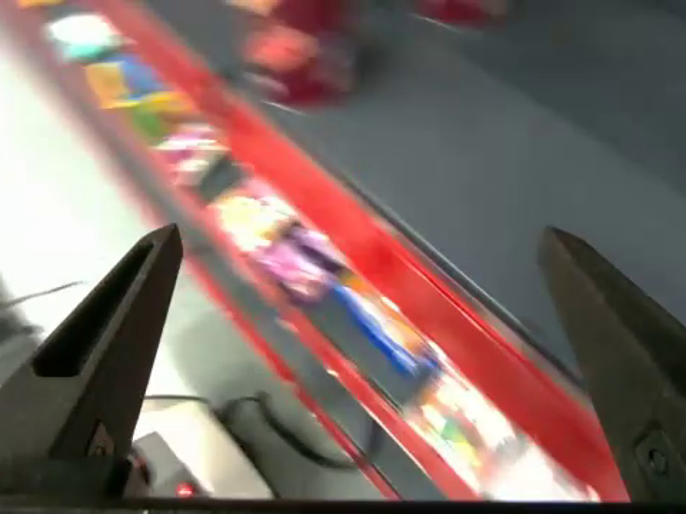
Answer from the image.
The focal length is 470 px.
How much further from the camera does the spot at (279, 444) appear to be than the spot at (523, 133)? Answer: 29.7 inches
How much further from the camera does the spot at (443, 57) appear to be than the spot at (489, 243)? Answer: 2.8 inches
How much further from the camera does the spot at (490, 43) appear to be than the spot at (409, 204)? Answer: 2.7 inches
